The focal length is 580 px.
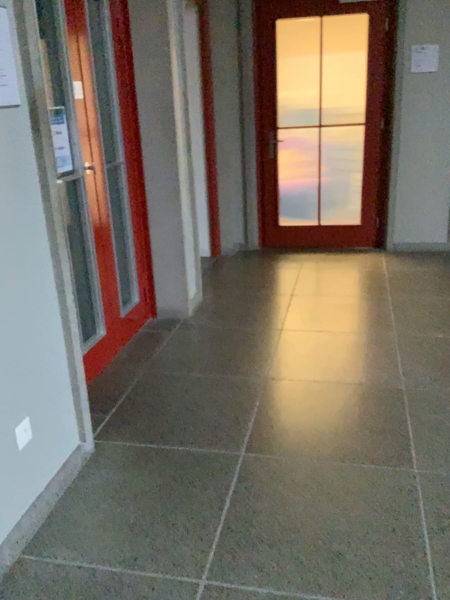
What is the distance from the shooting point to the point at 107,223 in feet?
10.9

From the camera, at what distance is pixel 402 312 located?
3.83 m

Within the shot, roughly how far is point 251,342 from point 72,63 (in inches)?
70.8

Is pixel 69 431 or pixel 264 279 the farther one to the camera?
pixel 264 279

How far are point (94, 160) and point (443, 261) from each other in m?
3.16

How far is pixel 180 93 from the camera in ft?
12.0

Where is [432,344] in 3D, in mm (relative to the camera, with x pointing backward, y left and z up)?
(-3330, -1191, -259)

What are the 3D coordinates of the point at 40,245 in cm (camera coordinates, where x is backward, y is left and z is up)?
(-209, 67, 20)

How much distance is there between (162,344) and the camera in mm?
3518

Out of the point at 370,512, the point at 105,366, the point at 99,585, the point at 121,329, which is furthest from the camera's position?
the point at 121,329

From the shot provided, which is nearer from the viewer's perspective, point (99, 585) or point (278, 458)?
point (99, 585)

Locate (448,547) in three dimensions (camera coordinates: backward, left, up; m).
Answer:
(-1.88, -0.72, -0.80)

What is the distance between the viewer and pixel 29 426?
2.03m

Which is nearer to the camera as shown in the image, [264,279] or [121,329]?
[121,329]

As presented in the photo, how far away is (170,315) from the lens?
393cm

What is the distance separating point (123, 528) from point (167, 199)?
223cm

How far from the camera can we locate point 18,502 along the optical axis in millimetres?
1985

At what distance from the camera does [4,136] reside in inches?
72.1

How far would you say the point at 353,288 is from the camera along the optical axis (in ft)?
14.2

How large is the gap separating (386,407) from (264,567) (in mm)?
1133

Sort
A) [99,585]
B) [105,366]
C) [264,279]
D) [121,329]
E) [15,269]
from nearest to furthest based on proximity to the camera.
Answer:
1. [99,585]
2. [15,269]
3. [105,366]
4. [121,329]
5. [264,279]

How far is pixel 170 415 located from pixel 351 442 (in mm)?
842

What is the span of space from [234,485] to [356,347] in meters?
1.40
